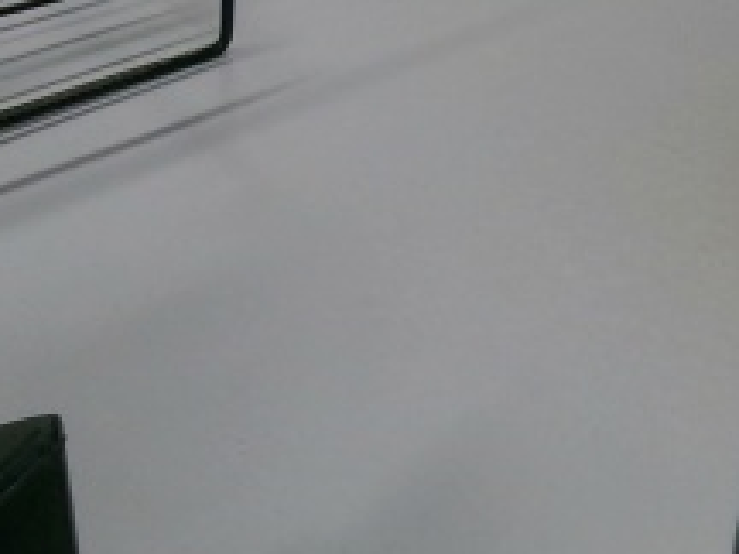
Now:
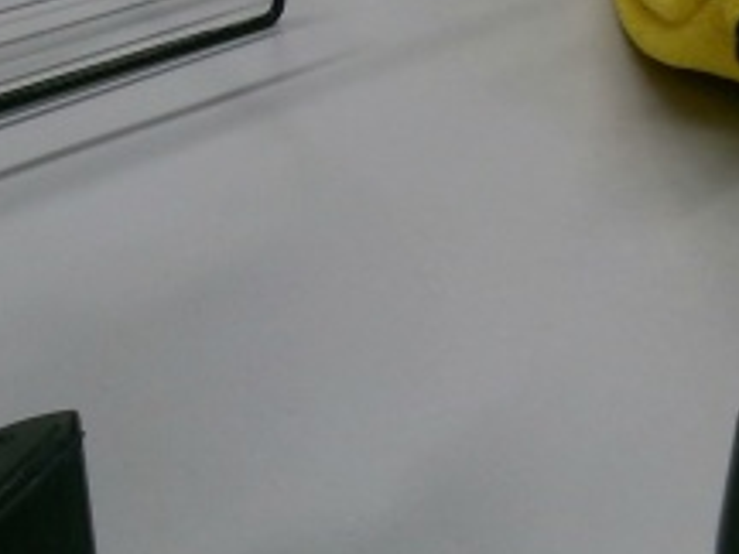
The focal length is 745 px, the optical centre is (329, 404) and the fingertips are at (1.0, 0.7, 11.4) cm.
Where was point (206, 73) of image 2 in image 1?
[156, 103]
